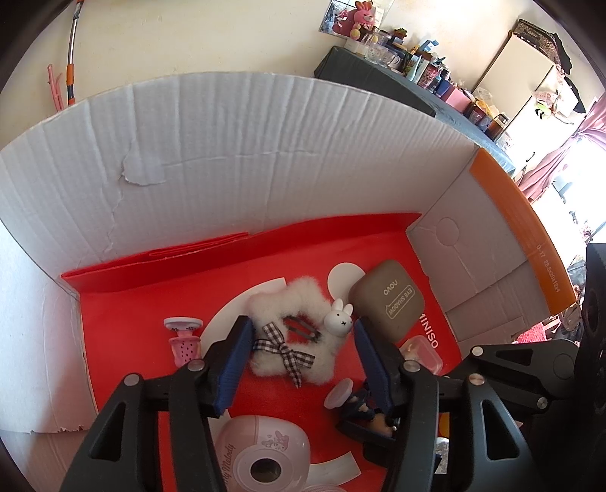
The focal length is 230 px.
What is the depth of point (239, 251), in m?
0.127
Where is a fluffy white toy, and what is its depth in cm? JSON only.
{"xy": [302, 296], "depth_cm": 12.7}
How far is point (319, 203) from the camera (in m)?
0.125
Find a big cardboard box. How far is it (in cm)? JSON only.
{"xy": [181, 159], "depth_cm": 7.2}
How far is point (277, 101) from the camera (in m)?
0.068
